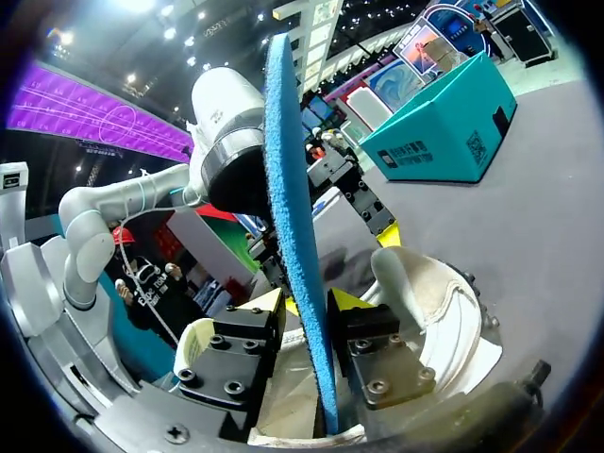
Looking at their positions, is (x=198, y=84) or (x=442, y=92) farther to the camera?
(x=198, y=84)

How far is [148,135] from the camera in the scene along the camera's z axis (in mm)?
4628

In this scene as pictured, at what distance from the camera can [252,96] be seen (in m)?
0.21

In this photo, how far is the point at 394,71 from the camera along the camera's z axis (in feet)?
18.91

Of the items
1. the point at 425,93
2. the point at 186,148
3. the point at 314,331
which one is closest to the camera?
the point at 314,331

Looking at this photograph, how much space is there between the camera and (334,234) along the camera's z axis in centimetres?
58.0

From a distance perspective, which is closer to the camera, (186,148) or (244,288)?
(244,288)

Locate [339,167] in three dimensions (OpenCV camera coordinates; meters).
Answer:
(0.027, -0.041, 0.161)

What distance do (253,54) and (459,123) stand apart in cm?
745.7

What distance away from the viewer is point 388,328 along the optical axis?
0.07 meters

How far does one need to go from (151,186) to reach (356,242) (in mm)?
591

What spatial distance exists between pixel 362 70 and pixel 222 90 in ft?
30.75

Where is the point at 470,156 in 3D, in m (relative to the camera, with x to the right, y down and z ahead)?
(0.240, -0.089, 0.210)

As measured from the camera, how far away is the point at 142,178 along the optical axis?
1.435ft

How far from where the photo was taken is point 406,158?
1.232 feet

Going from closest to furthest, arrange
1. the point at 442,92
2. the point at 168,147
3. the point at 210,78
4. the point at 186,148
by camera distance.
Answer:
the point at 442,92 → the point at 210,78 → the point at 168,147 → the point at 186,148

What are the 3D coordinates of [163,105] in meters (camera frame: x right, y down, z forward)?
(-4.387, -3.446, 4.266)

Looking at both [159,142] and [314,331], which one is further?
[159,142]

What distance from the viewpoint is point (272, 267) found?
0.19m

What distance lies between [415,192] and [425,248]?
0.618 feet

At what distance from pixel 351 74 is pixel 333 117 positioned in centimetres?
234.5

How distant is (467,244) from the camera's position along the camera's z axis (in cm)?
17.3

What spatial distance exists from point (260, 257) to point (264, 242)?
16mm
